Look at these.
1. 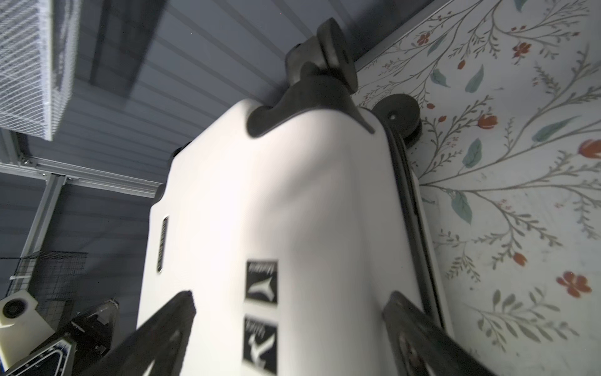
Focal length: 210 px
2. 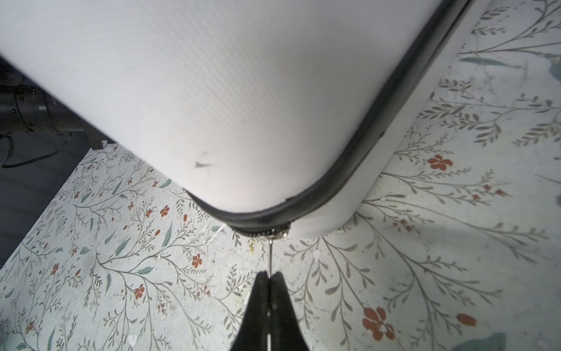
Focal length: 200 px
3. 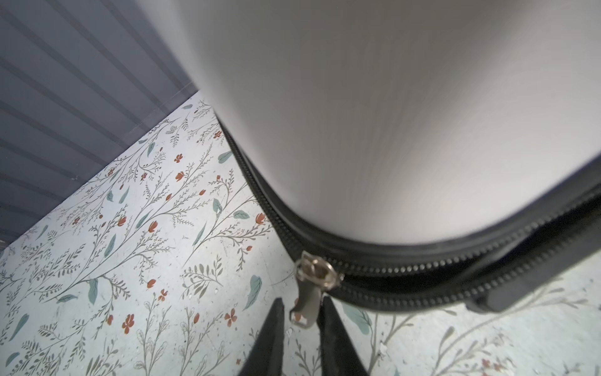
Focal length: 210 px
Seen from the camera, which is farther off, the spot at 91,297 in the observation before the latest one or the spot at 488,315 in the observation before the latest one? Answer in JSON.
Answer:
{"result": "spot at 91,297 in the observation before the latest one"}
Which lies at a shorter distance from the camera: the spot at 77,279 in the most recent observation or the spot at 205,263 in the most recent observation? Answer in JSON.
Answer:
{"result": "spot at 205,263 in the most recent observation"}
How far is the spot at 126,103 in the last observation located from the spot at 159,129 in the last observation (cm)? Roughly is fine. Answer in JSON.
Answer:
{"result_cm": 9}
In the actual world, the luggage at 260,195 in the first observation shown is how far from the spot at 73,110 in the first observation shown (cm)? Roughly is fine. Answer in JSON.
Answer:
{"result_cm": 58}
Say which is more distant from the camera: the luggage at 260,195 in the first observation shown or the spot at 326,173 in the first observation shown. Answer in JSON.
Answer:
{"result": "luggage at 260,195 in the first observation shown"}
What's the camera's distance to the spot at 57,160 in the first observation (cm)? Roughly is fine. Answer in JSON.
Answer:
{"result_cm": 63}
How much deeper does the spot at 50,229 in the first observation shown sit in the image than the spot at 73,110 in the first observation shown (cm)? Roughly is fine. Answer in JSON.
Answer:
{"result_cm": 15}
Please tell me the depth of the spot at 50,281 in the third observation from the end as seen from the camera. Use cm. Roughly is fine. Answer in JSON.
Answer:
{"result_cm": 57}
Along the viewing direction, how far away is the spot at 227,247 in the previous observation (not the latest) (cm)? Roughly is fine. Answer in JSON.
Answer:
{"result_cm": 21}
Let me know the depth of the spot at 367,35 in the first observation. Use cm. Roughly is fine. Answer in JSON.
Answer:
{"result_cm": 36}
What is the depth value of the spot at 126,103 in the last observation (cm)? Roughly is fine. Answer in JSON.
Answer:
{"result_cm": 42}
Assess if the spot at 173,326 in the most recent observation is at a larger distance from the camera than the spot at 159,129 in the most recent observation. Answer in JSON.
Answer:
{"result": false}
